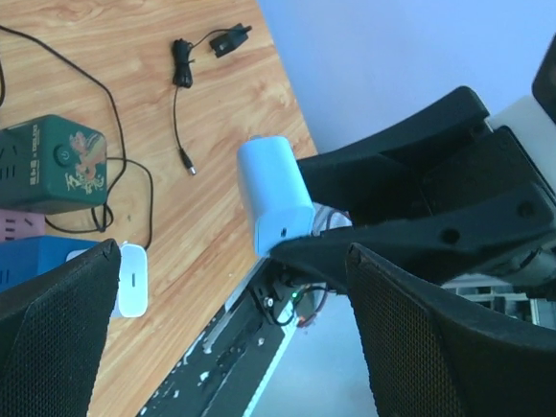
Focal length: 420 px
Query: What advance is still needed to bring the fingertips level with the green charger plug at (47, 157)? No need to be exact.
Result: About 0.10 meters, forward only.
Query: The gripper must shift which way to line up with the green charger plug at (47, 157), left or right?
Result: My answer: left.
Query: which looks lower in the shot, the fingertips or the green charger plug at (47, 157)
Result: In the shot, the fingertips appear lower than the green charger plug at (47, 157).
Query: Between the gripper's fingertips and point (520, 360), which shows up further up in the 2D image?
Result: In the 2D image, the gripper's fingertips appear further up.
